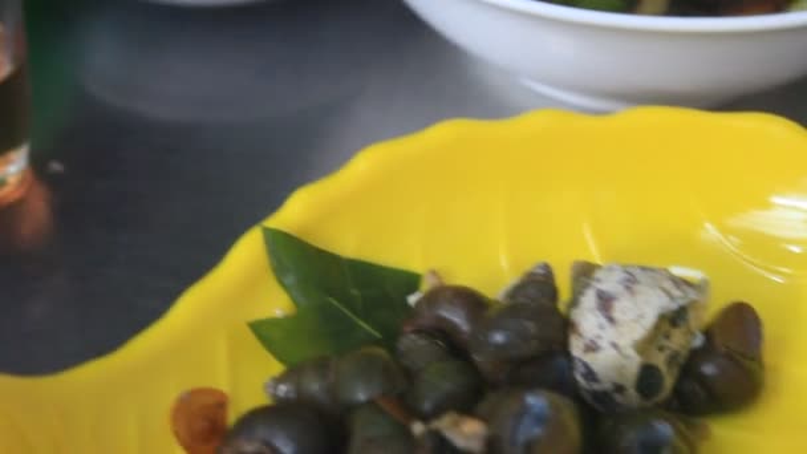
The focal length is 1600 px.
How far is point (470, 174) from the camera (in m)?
0.517
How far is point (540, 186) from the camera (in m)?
0.518
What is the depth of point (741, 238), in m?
0.507
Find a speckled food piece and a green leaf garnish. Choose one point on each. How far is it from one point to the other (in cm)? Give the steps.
Speckled food piece: pixel (632, 333), depth ≈ 43.8 cm
Green leaf garnish: pixel (331, 302), depth ≈ 47.5 cm
Gap across the image ≈ 8.5 cm
Depth gap = 47.5 − 43.8 = 3.7 cm
Straight-line distance = √(gap across the image² + depth gap²) = √(8.5² + 3.7²) = 9.3 cm
